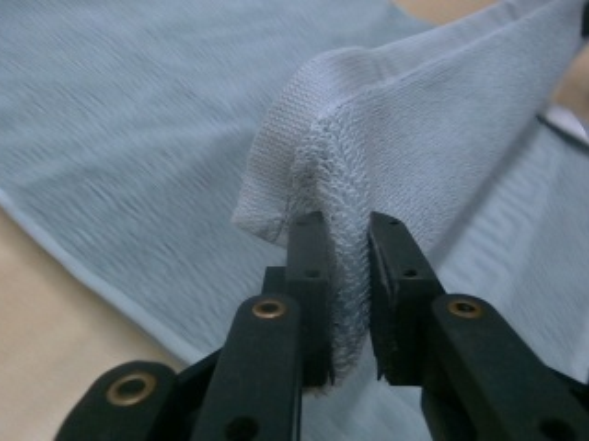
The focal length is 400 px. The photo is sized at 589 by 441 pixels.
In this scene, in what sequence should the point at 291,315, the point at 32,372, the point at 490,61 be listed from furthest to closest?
the point at 490,61 > the point at 32,372 > the point at 291,315

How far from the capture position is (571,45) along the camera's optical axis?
246mm

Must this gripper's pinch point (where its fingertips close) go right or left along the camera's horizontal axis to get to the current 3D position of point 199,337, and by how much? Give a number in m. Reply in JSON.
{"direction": "left", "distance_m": 0.050}

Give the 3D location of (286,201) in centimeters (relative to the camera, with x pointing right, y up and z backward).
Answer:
(-0.2, 0.6, -12.5)

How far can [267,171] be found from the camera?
0.420 ft

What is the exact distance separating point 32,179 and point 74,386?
9.9 cm

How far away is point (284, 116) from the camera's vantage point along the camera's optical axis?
124 millimetres

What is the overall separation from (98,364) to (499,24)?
25.0 centimetres

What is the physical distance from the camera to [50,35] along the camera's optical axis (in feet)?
0.811

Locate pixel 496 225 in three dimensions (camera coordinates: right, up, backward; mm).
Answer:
(124, -3, -241)

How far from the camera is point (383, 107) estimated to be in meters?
0.143

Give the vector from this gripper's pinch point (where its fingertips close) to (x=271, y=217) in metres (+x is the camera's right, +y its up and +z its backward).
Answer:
(-0.020, 0.008, -0.016)

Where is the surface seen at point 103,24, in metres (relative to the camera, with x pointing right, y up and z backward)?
(-0.126, 0.130, -0.267)

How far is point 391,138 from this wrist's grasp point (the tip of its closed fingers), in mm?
56

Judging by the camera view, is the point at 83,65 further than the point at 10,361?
Yes

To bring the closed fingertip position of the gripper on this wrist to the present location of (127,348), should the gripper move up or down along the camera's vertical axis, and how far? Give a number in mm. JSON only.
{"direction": "down", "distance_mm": 40}

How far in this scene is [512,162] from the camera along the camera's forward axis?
286mm

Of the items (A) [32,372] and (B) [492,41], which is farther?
(B) [492,41]

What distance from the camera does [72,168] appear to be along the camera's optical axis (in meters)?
0.192

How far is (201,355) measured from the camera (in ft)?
0.503

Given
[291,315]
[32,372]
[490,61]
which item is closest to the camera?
[291,315]

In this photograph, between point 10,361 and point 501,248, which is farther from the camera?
point 501,248

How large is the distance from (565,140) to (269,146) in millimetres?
308

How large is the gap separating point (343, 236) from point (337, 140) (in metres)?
0.027

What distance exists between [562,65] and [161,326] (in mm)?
269

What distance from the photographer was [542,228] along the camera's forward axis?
0.821 feet

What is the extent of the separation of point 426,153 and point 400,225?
78mm
